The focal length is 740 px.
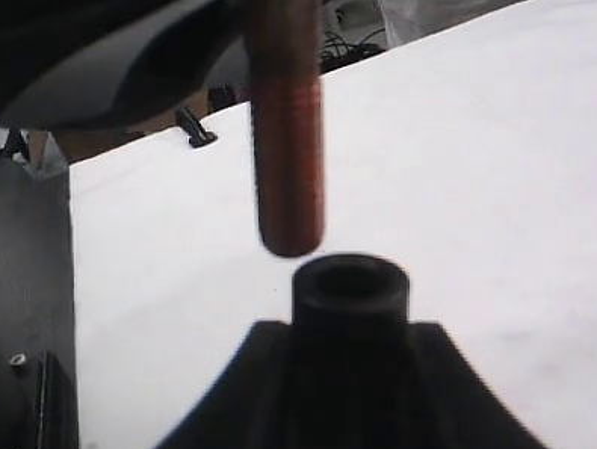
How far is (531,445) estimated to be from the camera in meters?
0.08

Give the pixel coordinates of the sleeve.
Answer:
(349, 297)

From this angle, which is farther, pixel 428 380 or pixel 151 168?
pixel 151 168

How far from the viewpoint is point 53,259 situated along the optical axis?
0.54 metres

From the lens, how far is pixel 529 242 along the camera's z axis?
0.40 meters

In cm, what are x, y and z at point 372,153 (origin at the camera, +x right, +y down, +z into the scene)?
(5.4, -5.2, 53.4)

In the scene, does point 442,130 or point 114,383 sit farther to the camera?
point 442,130

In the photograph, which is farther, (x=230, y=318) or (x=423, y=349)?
(x=230, y=318)

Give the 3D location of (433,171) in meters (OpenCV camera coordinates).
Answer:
(0.090, -0.035, 0.488)

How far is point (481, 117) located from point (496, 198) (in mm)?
111

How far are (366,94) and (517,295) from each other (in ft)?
0.98

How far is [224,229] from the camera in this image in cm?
50.5

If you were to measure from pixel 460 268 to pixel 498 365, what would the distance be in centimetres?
7.5

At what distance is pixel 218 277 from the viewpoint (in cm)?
45.9

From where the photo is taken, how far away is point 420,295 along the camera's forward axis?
39.0 centimetres

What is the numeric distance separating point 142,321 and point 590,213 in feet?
0.86

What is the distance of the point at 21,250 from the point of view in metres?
0.56

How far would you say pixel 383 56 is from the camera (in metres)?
0.68
